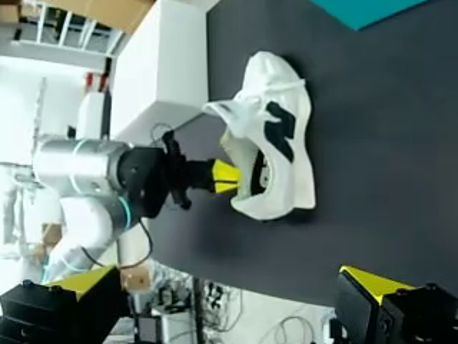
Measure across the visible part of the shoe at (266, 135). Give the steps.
Real size ≈ 13.7 cm
Opposite edges: (224, 148), (306, 124)
Size in the image = sqrt((306 - 224)^2 + (148 - 124)^2) = 85 px
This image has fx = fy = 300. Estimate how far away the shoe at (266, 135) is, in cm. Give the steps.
Depth = focal length * real size / size in the image = 300 * 13.7 / 85 = 48.4 cm
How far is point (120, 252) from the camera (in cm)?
365.9
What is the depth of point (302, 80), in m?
0.47
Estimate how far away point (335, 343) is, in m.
1.00
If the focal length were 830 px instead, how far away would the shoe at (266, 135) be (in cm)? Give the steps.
Depth = focal length * real size / size in the image = 830 * 13.7 / 85 = 133.8 cm
